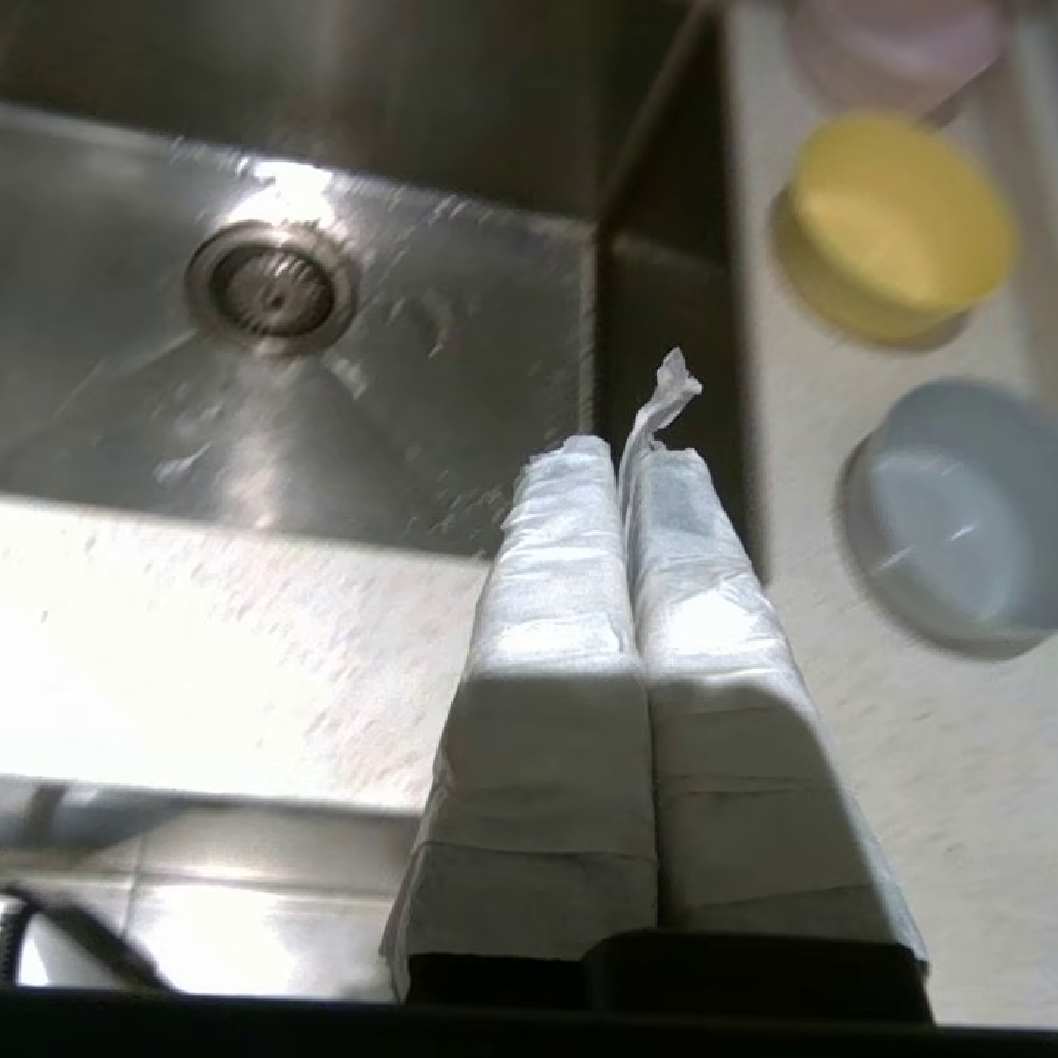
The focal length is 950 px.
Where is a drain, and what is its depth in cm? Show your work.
Position in the image: (269, 284)
Edges: (187, 288), (353, 288)
Apparent span = 353 - 187 = 166 px
Actual span: about 11.3 cm
Depth = focal length * actual span / apparent span = 950 * 11.3 / 166 = 64.7 cm
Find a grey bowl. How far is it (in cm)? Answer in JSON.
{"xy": [976, 513], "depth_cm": 42.8}
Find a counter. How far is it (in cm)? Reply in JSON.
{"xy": [976, 764], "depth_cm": 38.1}
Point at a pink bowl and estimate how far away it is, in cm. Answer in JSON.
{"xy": [889, 44], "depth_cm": 52.4}
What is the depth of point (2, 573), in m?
0.323
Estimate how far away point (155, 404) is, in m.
0.611
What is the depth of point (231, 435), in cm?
61.6
